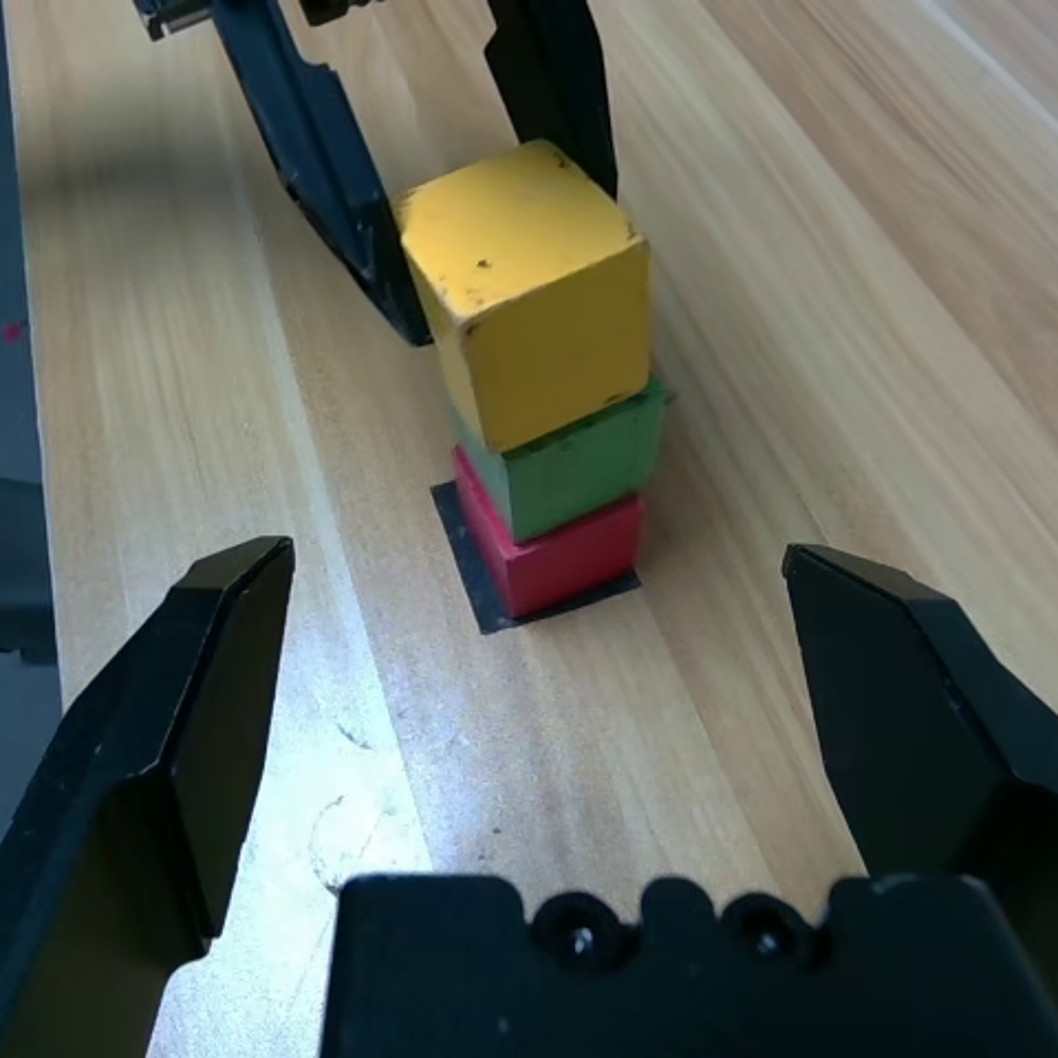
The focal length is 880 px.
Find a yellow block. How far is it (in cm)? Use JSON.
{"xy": [530, 265], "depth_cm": 16.1}
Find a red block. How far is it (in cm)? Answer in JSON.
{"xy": [589, 552], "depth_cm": 23.9}
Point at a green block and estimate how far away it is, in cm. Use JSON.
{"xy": [589, 463], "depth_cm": 20.6}
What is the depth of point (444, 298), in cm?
15.9
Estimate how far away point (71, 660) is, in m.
0.26
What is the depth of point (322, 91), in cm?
16.3
